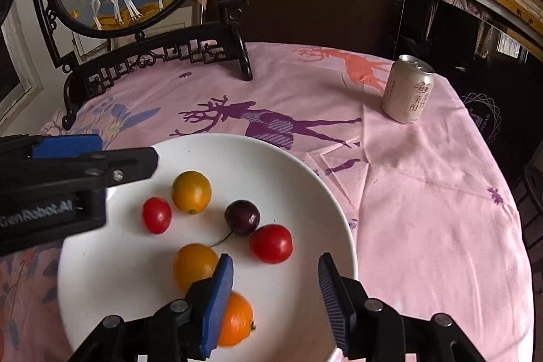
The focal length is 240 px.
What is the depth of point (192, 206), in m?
0.190
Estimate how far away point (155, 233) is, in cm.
19.0
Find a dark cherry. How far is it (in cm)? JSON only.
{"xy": [243, 216], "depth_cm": 18.3}
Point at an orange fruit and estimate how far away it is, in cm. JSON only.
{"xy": [238, 319], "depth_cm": 12.9}
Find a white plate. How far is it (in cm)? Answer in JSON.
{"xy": [123, 288], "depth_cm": 16.8}
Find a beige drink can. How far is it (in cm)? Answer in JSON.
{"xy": [408, 89], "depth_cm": 25.8}
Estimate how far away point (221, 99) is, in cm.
32.4
